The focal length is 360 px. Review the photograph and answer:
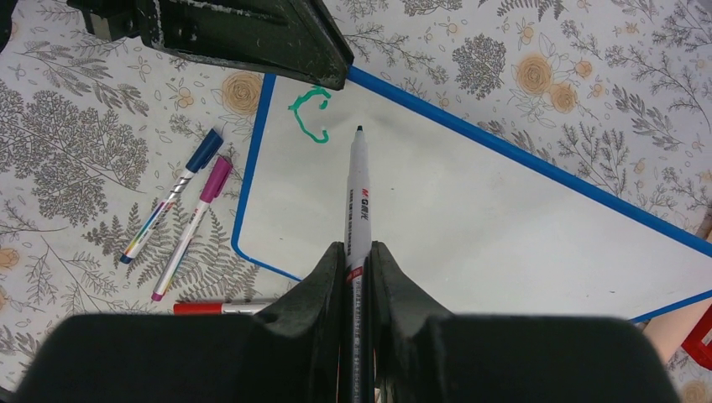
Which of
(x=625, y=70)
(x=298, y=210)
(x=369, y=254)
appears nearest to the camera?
(x=369, y=254)

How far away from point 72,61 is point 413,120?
308mm

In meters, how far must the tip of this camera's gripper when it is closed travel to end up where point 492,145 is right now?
0.091

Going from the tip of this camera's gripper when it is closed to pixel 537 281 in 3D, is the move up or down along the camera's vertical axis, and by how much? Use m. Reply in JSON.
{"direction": "down", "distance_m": 0.037}

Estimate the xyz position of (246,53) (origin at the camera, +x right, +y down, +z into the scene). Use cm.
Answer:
(-5.1, -6.9, 16.2)

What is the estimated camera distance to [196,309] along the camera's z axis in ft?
1.082

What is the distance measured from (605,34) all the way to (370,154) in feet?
1.120

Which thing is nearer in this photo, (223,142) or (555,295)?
(555,295)

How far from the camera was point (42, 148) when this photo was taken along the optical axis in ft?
1.008

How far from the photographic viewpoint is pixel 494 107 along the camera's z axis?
1.201 ft

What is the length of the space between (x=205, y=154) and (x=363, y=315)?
0.263 metres

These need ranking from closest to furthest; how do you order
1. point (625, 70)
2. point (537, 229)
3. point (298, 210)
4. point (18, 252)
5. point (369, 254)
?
point (369, 254) < point (537, 229) < point (298, 210) < point (18, 252) < point (625, 70)

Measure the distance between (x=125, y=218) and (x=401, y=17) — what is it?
1.035 feet

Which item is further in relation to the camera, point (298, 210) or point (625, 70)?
point (625, 70)

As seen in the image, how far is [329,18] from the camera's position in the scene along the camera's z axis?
16.4cm

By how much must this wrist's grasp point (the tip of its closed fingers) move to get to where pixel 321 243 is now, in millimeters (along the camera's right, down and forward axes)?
(-29, 10, 130)

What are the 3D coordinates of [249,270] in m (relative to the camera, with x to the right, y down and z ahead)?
(-0.103, 0.061, 0.342)

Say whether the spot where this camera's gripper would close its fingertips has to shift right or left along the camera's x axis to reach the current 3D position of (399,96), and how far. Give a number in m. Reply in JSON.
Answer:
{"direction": "right", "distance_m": 0.020}

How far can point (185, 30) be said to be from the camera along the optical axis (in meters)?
0.155

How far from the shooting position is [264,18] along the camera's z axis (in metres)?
0.152

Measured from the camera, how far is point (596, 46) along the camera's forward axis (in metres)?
0.378

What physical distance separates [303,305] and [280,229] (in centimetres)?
20.0

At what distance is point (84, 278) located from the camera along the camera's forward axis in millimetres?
320

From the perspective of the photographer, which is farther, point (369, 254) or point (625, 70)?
point (625, 70)

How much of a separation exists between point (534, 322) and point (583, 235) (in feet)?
0.735

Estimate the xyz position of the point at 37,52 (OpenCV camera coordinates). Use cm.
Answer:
(-27.0, -12.9, 30.2)

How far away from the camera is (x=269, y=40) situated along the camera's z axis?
0.159m
